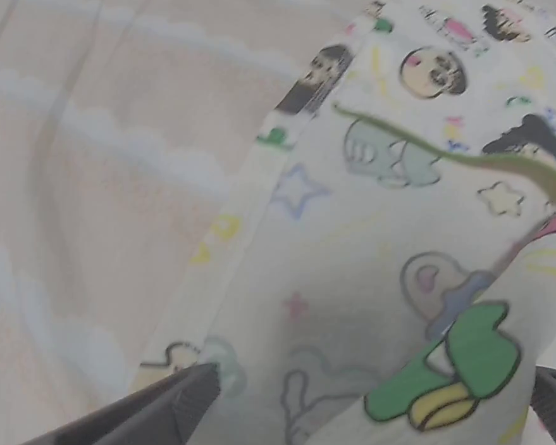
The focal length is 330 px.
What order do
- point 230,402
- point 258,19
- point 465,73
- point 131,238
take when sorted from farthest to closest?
1. point 258,19
2. point 465,73
3. point 131,238
4. point 230,402

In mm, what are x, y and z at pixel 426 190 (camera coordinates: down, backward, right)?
(-14, -129, 62)

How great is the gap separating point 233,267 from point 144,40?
147mm

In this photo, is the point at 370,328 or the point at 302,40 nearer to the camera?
the point at 370,328

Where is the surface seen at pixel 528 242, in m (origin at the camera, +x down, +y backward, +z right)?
(0.010, -0.114, 0.106)

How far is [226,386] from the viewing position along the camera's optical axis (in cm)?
9.4

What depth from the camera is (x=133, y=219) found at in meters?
0.12

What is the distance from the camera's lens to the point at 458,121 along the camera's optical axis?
0.482ft

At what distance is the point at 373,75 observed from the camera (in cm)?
15.6

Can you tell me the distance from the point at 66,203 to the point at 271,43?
0.13m

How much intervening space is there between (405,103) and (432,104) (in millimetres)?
16

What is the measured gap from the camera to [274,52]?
16.8 centimetres

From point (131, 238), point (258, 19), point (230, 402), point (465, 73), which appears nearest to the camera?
point (230, 402)

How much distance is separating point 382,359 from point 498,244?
0.07 metres

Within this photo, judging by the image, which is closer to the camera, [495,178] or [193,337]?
[193,337]

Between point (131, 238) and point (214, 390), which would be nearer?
point (214, 390)

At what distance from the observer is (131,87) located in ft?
0.51

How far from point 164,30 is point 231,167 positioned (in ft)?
0.37

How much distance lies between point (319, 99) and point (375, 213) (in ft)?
0.21

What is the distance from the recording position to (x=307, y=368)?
0.10m

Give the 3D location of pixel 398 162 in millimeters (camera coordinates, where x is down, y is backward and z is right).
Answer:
(-27, -136, 52)

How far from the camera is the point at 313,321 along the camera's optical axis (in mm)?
103

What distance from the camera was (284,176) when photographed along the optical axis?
129mm
